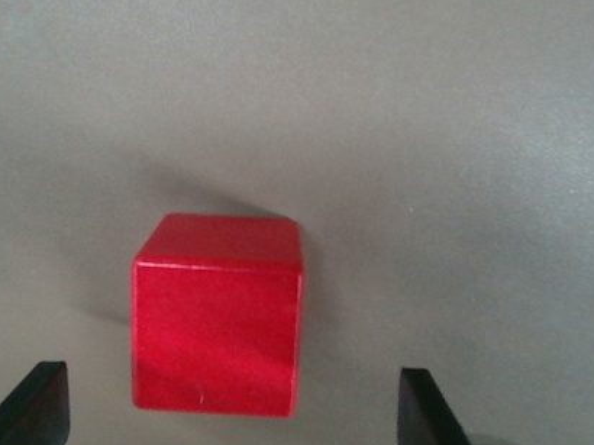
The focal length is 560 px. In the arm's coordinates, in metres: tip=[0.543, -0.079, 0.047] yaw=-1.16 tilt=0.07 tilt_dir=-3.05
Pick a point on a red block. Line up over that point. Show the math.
Red block: at (218, 280)
Going straight down, the gripper lands at: (234, 401)
Error right in the picture ≈ -0.003 m
Error up in the picture ≈ 0.038 m
Picture right, in the arm's axes = (cos(yaw), sin(yaw)) = (cos(-1.16), sin(-1.16)) = (0.399, -0.917)
Picture up, in the arm's axes = (-sin(yaw), cos(yaw)) = (0.917, 0.399)
Move = error right * picture right + error up * picture up = -0.003 * (0.399, -0.917) + 0.038 * (0.917, 0.399) = (0.034, 0.018) m
Goal = tip + move = (0.543, -0.079) + (0.034, 0.018) = (0.577, -0.061) m
Length of the move = sqrt(0.034^2 + 0.018^2) = 0.038 m
Lined up before the move (within 0.02 m)? 0.038 >= 0.02, so no
